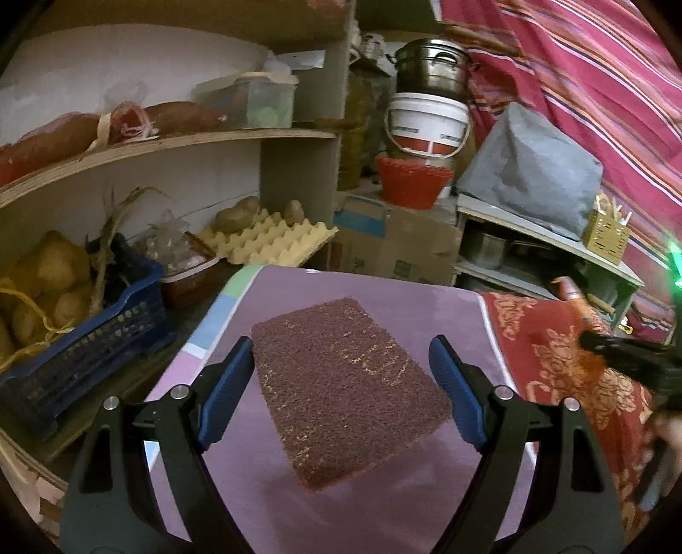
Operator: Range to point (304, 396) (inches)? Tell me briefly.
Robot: Seen from the camera, point (304, 396) lies at a depth of 3.7 in.
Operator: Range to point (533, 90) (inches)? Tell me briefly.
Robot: Seen from the camera, point (533, 90) lies at a depth of 25.3 in.
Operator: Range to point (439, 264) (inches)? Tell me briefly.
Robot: Seen from the camera, point (439, 264) lies at a depth of 25.0 in.
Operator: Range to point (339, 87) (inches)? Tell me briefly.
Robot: Seen from the camera, point (339, 87) lies at a depth of 21.7 in.
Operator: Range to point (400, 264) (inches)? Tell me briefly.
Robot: Seen from the camera, point (400, 264) lies at a depth of 27.5 in.
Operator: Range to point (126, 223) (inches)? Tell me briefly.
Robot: Seen from the camera, point (126, 223) lies at a depth of 15.9 in.
